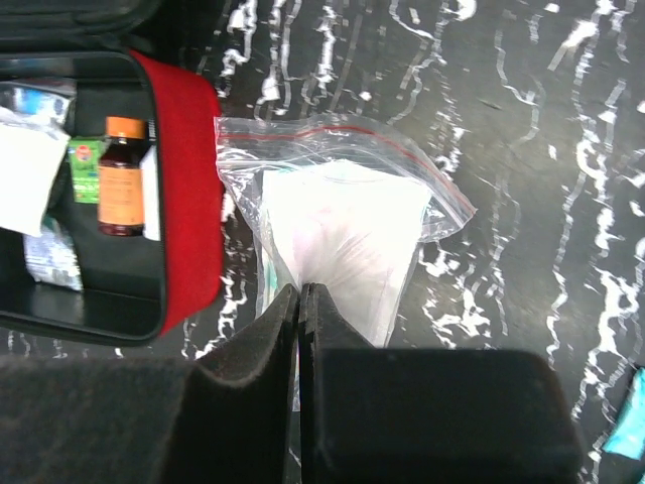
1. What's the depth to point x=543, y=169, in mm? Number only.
286
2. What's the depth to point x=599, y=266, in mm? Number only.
289
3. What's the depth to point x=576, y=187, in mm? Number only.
283
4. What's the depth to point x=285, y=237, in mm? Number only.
146
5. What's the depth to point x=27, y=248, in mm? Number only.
408
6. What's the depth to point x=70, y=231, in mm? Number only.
398
